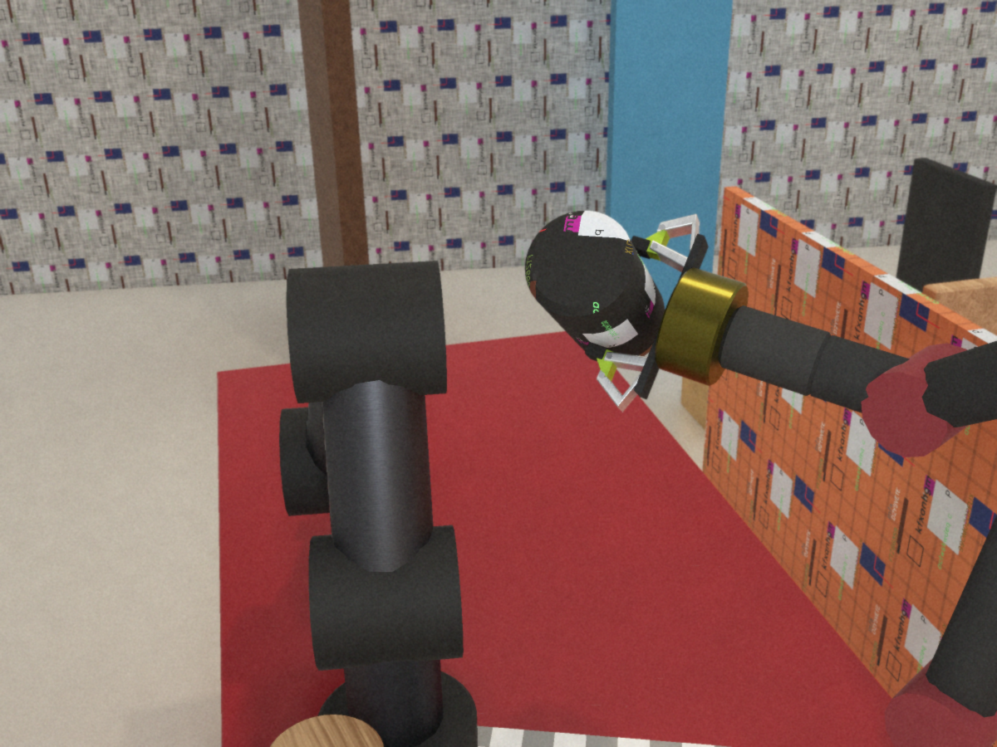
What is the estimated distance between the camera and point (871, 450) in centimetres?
129.4

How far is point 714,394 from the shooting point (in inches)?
68.19

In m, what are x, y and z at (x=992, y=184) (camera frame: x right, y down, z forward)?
(1.379, -0.528, 2.903)

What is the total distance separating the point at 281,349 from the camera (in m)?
3.105

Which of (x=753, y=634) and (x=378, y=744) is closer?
(x=378, y=744)

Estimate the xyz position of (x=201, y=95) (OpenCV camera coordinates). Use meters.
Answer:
(-0.957, -0.898, 3.351)

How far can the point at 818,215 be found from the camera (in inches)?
148.53

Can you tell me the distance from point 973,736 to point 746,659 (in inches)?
12.78

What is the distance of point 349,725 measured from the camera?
698mm

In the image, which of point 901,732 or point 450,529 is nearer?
point 901,732

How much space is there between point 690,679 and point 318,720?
36.4cm

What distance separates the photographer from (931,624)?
47.78 inches

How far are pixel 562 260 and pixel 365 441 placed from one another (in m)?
0.188

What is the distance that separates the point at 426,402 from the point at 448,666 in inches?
20.87

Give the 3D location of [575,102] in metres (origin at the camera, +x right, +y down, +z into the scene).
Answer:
(0.258, -0.912, 3.498)

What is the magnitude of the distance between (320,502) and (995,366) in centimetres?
56.4

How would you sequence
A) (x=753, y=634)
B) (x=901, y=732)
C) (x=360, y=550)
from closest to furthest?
(x=901, y=732)
(x=360, y=550)
(x=753, y=634)

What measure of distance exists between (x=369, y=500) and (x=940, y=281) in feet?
9.223

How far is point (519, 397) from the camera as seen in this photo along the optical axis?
1422mm

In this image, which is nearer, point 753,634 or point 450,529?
point 450,529

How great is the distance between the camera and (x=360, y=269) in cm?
74.1

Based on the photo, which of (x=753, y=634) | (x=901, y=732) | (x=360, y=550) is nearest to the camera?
(x=901, y=732)

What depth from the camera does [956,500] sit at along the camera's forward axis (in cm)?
114.0
